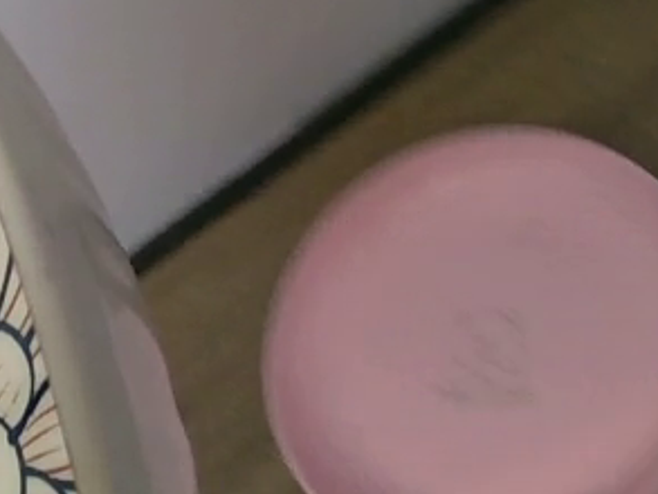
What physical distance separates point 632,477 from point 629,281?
0.271 ft

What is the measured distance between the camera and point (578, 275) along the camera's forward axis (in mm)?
405

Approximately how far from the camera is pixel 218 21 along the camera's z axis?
46.8 cm

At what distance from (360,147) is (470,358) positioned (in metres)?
0.143

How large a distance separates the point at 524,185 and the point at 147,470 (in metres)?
0.375

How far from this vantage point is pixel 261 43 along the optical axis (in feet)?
1.614

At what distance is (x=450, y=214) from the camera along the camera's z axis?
0.443m

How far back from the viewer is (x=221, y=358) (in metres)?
0.487

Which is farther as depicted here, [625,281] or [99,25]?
[99,25]

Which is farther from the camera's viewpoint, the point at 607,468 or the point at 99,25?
the point at 99,25

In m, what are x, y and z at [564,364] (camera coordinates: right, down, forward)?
(0.098, 0.050, 0.393)

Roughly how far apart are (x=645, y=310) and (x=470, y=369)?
7.7 cm

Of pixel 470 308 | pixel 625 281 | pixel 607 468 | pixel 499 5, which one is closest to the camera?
pixel 607 468

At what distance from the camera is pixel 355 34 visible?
514 millimetres

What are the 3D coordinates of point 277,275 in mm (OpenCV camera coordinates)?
(-30, 16, 491)

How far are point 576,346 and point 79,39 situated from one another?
28.0 centimetres

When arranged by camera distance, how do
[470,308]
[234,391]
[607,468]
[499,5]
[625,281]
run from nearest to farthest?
[607,468]
[625,281]
[470,308]
[234,391]
[499,5]

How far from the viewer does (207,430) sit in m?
0.470

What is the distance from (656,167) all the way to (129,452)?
386mm

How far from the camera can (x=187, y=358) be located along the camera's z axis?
0.497m

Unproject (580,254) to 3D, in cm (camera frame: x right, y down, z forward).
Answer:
(10.8, 0.3, 40.6)

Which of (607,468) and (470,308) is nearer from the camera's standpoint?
(607,468)

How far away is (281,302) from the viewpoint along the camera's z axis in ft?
1.457
